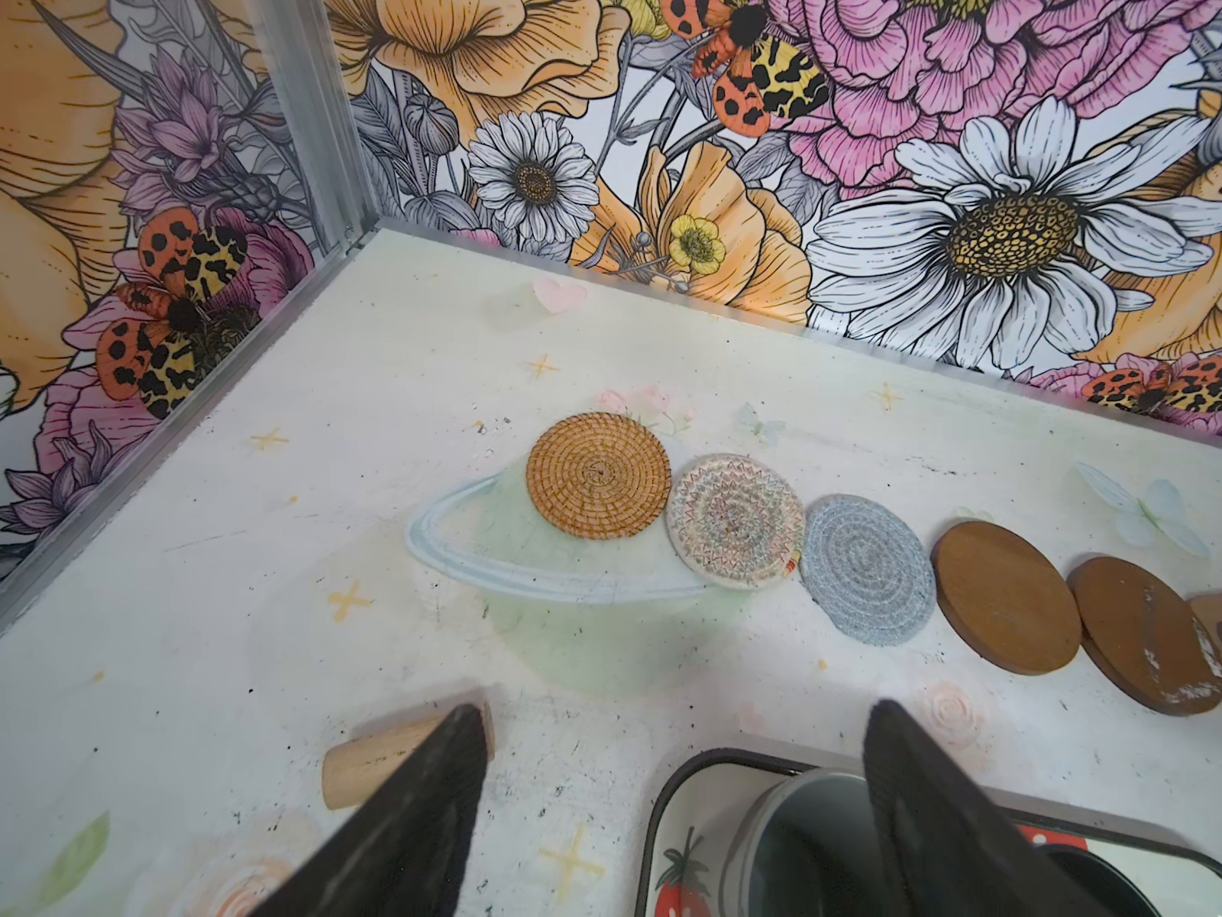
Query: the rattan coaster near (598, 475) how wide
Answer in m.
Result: It's about 0.107 m across.
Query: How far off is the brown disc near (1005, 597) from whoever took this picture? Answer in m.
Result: Depth: 0.379 m.
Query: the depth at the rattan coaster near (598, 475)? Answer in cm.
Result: Its depth is about 38.4 cm.
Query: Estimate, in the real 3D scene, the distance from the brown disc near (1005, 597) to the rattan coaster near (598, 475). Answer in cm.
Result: I get 31.3 cm.
